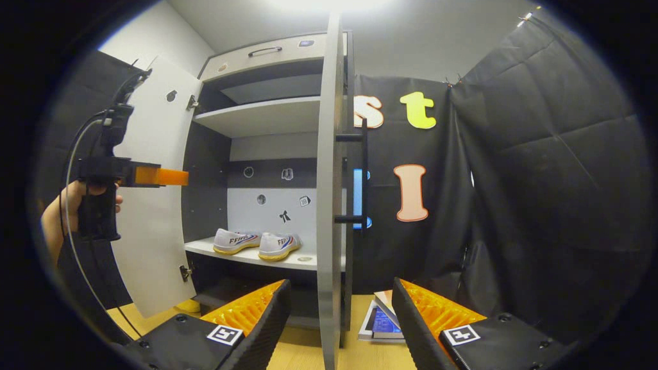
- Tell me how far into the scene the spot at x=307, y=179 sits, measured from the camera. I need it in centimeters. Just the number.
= 72.9
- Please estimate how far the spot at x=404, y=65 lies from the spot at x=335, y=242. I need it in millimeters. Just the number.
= 1400
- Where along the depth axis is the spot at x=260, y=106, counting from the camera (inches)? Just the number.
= 20.2
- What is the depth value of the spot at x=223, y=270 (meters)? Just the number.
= 0.652
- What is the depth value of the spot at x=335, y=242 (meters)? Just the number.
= 0.195
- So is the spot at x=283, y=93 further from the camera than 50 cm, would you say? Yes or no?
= yes
